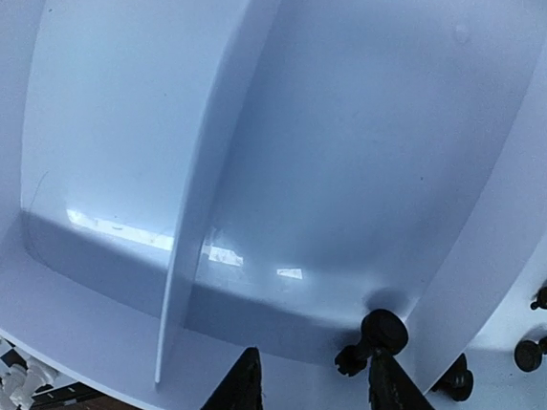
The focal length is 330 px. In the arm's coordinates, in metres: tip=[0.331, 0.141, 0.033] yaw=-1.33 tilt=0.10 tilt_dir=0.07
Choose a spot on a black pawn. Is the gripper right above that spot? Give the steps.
Black pawn: pixel (530, 352)
Where the gripper would land: (314, 325)
Offset right in the picture: about 0.100 m
Offset up in the picture: about -0.029 m
Picture right, in the arm's axes = (cos(yaw), sin(yaw)) = (cos(-1.33), sin(-1.33)) = (0.238, -0.971)
Picture up, in the arm's axes = (-sin(yaw), cos(yaw)) = (0.971, 0.238)
Move = offset right * picture right + offset up * picture up = 0.100 * (0.238, -0.971) + (-0.029) * (0.971, 0.238) = (-0.004, -0.104) m
Goal = tip + move = (0.331, 0.141) + (-0.004, -0.104) = (0.327, 0.037) m
Distance to move = sqrt((-0.004)^2 + (-0.104)^2) = 0.104 m
Lined up (within 0.02 m)? 0.104 >= 0.02, so no
